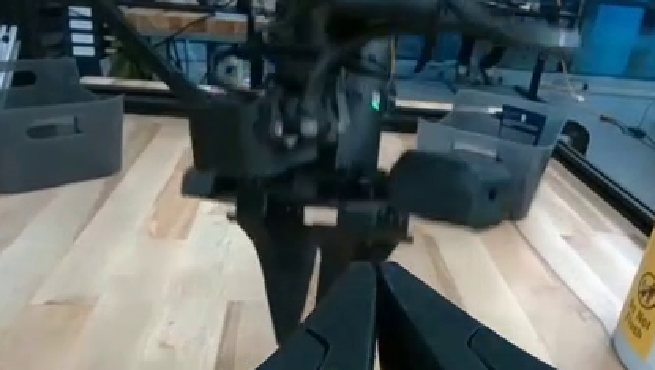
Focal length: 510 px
distance from camera to the surface at (325, 75)?
A. 12.5cm
B. 43.8cm
C. 23.4cm
Answer: C. 23.4cm
At what distance from the camera does the surface at (417, 369) appear?
A. 7.5cm
B. 1.6cm
C. 2.7cm
D. 4.5cm
Answer: A. 7.5cm
Looking at this photo, would you say the surface at (450, 187) is nearer to the camera than the surface at (229, 10)?
A. Yes
B. No
Answer: A. Yes
Which one is deeper in the image, the surface at (594, 280) or the surface at (133, 171)?
A. the surface at (133, 171)
B. the surface at (594, 280)
Answer: A. the surface at (133, 171)
